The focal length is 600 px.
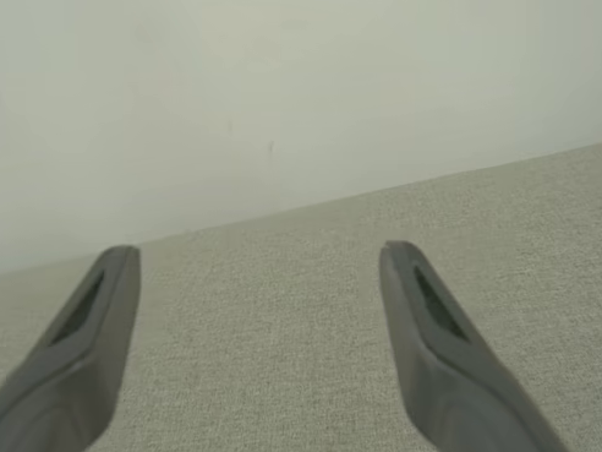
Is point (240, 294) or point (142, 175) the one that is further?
point (142, 175)

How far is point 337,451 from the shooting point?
248 mm

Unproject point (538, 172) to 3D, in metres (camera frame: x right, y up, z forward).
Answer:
(0.168, 0.038, 0.428)

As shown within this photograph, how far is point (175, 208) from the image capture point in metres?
0.674

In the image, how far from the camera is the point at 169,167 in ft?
2.145

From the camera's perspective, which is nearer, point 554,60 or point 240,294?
point 240,294

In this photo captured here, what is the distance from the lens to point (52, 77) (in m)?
0.621

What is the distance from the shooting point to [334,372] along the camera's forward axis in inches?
11.34

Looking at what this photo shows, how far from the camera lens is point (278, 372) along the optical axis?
0.298 metres

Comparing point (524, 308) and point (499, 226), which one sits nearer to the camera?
point (524, 308)

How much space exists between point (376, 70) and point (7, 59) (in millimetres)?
379

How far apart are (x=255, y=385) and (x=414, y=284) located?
21.2 centimetres

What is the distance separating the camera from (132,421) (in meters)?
0.295

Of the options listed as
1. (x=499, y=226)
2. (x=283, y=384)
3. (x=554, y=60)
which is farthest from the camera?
(x=554, y=60)

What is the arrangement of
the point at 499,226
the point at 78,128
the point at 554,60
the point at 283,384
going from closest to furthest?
the point at 283,384 < the point at 499,226 < the point at 554,60 < the point at 78,128

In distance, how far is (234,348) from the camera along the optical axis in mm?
325

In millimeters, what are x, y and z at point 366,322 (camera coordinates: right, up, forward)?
(35, -51, 316)

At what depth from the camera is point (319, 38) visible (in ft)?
1.914

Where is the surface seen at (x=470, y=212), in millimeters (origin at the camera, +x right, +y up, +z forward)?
(111, 9, 395)

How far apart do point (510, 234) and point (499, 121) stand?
0.278 metres

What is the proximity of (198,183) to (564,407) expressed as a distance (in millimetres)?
488

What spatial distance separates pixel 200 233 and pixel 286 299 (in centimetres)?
16.0

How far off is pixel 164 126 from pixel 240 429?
429mm
